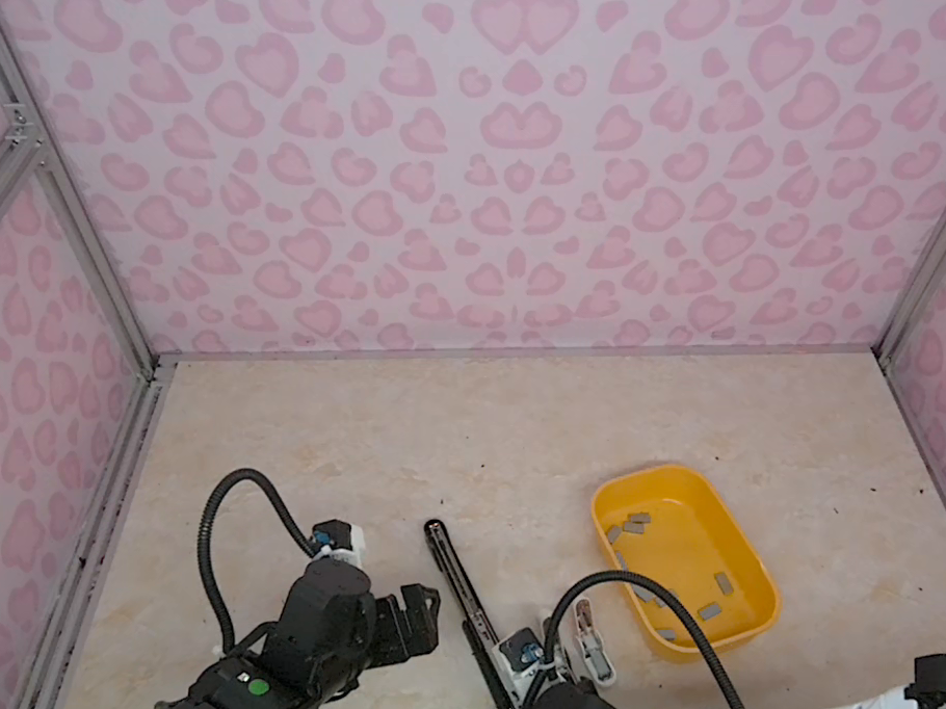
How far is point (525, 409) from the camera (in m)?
1.168
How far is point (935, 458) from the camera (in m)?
1.163
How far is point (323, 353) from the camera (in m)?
1.263
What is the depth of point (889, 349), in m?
1.243
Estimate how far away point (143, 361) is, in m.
1.249
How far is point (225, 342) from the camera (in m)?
1.254
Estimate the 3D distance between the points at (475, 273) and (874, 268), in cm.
59.6
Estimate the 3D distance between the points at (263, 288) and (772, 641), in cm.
85.5
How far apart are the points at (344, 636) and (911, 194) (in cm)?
95.5
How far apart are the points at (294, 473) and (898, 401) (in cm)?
94.0
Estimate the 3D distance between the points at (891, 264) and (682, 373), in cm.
33.7
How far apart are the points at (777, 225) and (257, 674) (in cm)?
90.6
